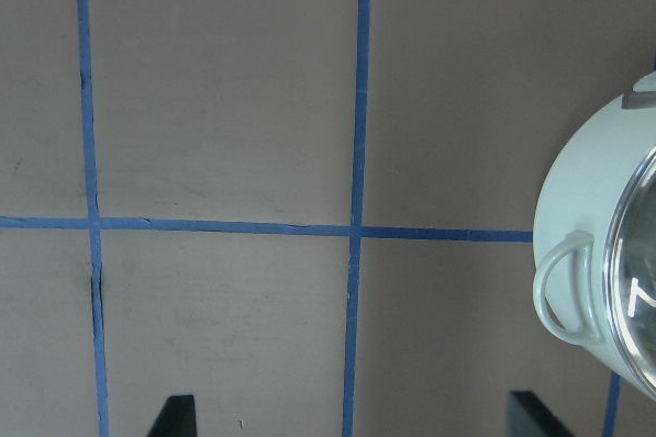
Operator: Under 5 inches from my fingertips to the lid?
Robot: nope
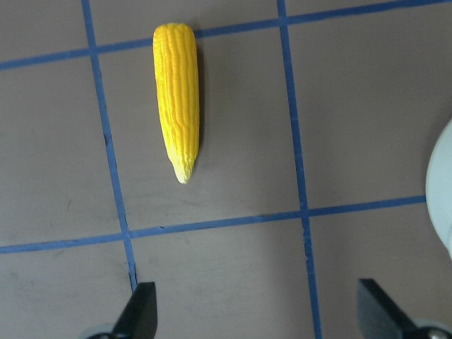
Operator: Under 20 inches from my fingertips to the corn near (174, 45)?
Robot: yep
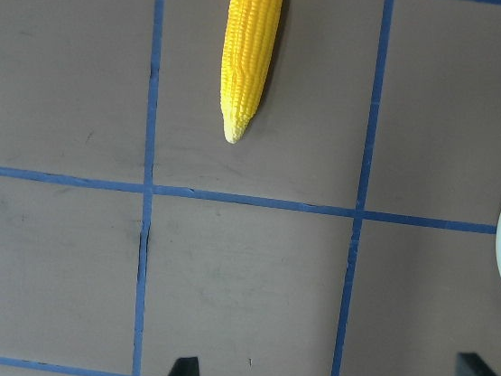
Operator: Under 6 inches from my fingertips to the corn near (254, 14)?
Robot: nope
